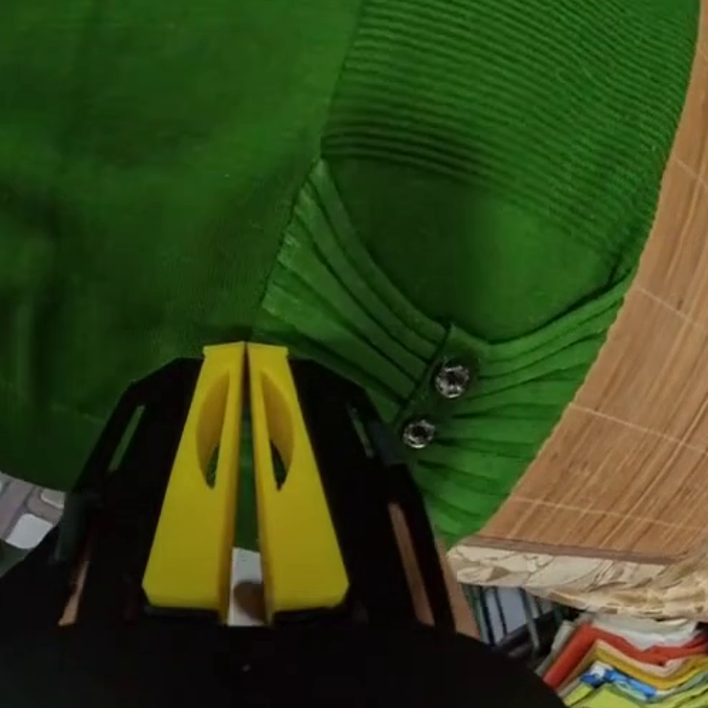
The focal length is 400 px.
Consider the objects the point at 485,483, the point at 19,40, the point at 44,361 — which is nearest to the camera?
the point at 19,40

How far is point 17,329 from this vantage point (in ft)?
0.52

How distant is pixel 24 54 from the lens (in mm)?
104

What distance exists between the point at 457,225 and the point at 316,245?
6.0 cm

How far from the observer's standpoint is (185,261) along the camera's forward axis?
0.16 m

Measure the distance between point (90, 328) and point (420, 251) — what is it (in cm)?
16.0

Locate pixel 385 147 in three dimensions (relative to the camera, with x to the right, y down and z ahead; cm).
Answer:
(1.6, -8.2, 14.9)

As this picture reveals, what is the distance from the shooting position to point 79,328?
164mm

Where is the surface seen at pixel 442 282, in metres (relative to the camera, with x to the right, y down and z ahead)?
(0.039, -0.031, 0.173)

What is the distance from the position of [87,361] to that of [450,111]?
20.7 centimetres

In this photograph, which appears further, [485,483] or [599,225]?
[485,483]

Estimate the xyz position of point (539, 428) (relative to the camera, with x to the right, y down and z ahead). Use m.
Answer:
(0.101, 0.038, 0.206)

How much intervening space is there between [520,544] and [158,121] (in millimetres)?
340

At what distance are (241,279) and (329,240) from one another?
42mm

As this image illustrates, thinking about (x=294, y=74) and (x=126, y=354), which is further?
(x=126, y=354)

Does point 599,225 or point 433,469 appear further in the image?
point 433,469

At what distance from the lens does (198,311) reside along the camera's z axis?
168mm

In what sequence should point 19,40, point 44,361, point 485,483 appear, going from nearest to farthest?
point 19,40, point 44,361, point 485,483

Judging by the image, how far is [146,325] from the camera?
6.63 inches

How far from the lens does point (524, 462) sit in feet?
0.71

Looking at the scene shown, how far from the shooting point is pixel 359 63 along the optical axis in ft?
0.44

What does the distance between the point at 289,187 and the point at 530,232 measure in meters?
0.11

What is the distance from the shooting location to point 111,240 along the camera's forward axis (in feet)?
0.49
